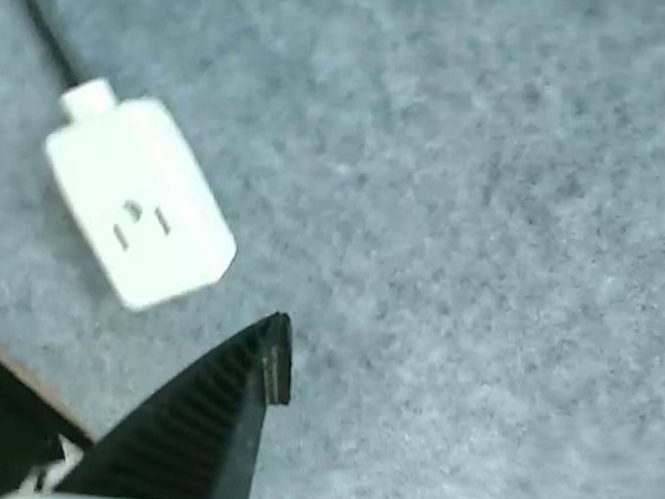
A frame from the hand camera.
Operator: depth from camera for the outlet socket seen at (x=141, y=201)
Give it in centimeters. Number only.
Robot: 14
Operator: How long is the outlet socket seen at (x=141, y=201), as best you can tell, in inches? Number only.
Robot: 2
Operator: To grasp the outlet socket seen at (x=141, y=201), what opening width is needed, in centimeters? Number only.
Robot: 3
